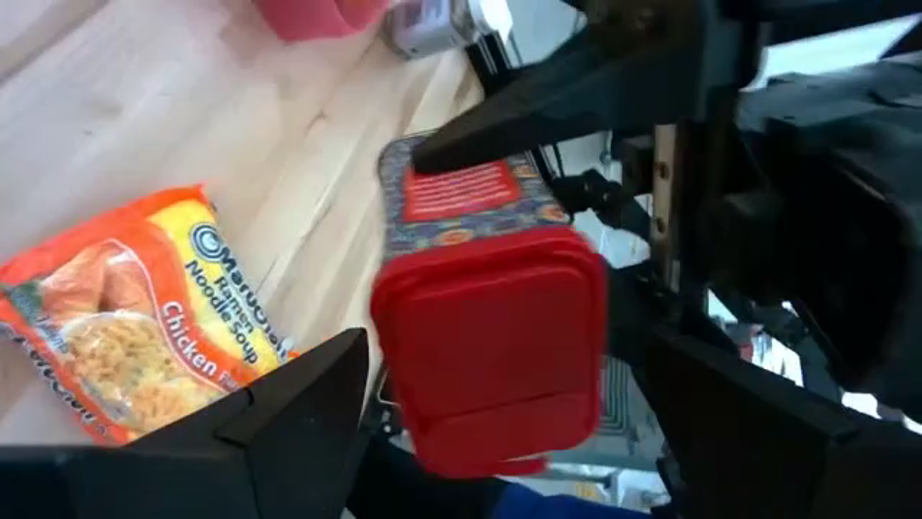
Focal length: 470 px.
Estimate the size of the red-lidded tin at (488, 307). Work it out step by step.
True size ≈ 8.2 cm
Opposite edges: (480, 475), (496, 164)
Size in the image = √((496 - 480)² + (475 - 164)²) = 311 px
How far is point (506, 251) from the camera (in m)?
0.092
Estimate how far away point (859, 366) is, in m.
0.111
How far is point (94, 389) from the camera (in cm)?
21.4
